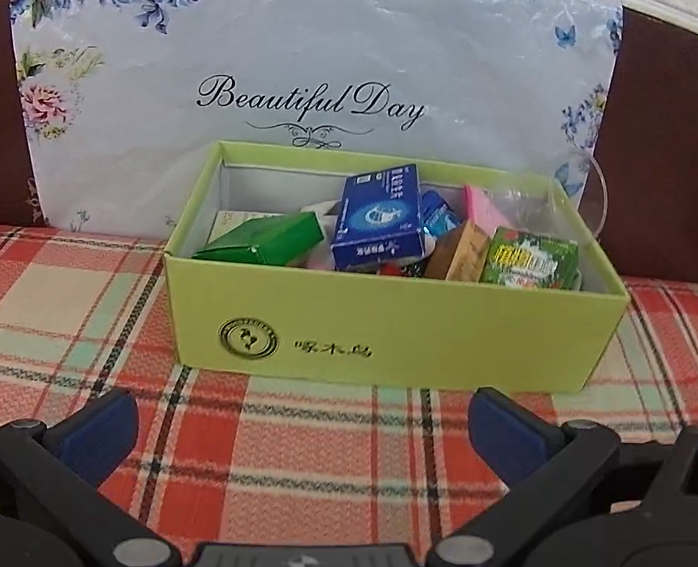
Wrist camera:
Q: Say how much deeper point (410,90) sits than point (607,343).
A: About 6.5 centimeters
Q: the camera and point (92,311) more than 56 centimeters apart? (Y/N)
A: N
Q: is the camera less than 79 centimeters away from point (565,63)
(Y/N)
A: Y
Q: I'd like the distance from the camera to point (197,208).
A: About 33.9 centimeters
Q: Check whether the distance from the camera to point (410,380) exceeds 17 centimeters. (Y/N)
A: Y
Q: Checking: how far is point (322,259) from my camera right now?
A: About 35.4 centimeters
